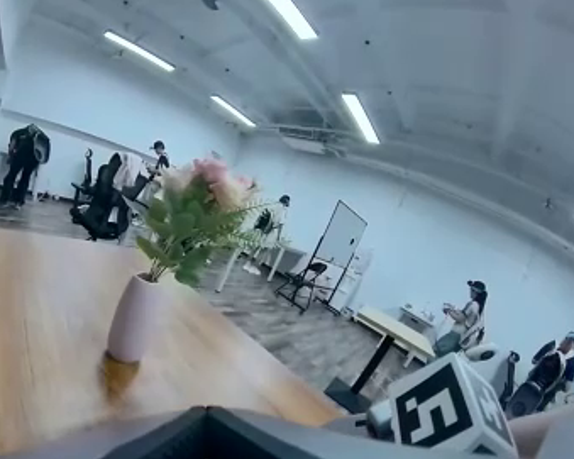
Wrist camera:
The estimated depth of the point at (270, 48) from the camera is 3.25 metres.
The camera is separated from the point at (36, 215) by 2.50 metres.
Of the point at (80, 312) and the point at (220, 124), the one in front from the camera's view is the point at (80, 312).
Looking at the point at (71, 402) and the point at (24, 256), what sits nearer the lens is the point at (71, 402).
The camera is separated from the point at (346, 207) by 3.77 metres.
